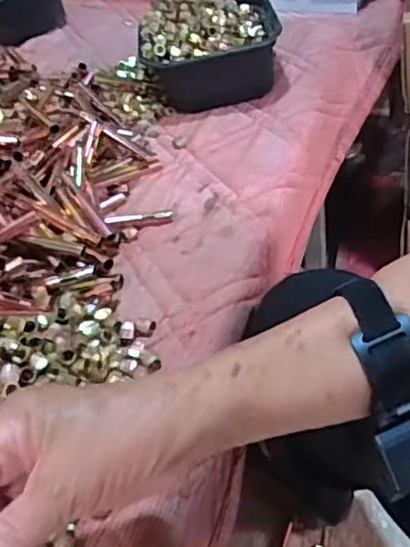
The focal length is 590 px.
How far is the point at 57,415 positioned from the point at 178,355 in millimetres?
166

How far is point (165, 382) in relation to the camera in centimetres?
31.4

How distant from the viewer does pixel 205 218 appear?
55.4cm

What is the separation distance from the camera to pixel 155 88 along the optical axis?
714 mm

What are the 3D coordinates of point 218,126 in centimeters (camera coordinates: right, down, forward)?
(1.8, -17.1, 66.7)

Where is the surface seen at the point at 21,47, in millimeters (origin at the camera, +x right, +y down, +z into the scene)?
(-271, -345, 901)

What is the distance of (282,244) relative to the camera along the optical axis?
1.888ft

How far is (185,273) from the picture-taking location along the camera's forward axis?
1.690 feet

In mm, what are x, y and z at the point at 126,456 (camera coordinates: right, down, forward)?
(-34, 83, 293)

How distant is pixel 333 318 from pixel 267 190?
26.1cm

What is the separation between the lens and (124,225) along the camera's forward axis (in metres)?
0.562

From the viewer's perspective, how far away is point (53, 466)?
28.7 cm

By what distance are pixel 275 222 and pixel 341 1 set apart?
1.547 ft

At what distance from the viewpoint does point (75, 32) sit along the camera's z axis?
2.980ft

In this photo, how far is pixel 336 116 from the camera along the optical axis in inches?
28.23

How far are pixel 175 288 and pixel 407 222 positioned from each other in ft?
1.809
